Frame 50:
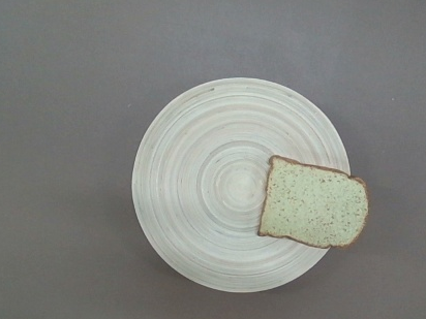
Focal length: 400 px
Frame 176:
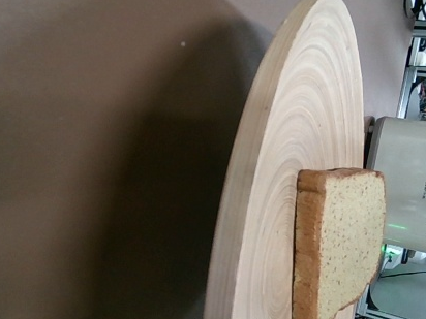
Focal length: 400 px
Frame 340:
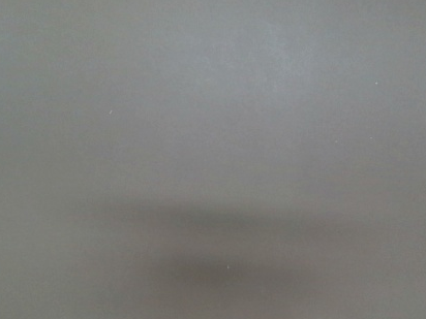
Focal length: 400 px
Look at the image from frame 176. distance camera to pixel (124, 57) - 152mm
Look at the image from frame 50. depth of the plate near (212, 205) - 580mm
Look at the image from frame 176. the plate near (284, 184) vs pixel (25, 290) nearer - pixel (25, 290)
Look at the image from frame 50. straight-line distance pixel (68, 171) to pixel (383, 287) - 503mm
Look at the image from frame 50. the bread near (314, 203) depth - 531mm
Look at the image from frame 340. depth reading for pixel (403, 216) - 556mm
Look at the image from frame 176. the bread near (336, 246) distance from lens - 237mm
